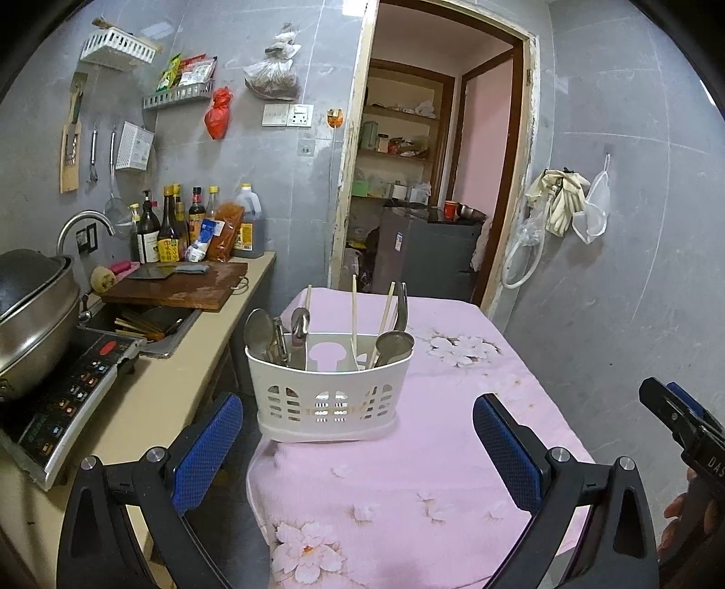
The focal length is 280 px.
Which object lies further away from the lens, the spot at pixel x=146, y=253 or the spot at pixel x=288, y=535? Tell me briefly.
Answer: The spot at pixel x=146, y=253 is the farther one.
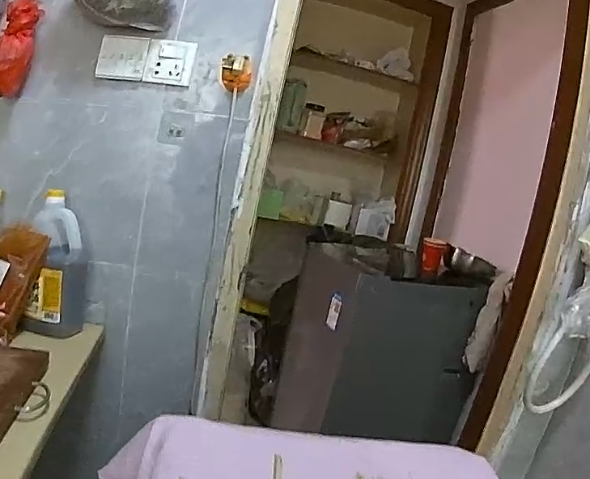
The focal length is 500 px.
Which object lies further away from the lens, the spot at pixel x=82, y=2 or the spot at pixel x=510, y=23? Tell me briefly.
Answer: The spot at pixel x=510, y=23 is the farther one.
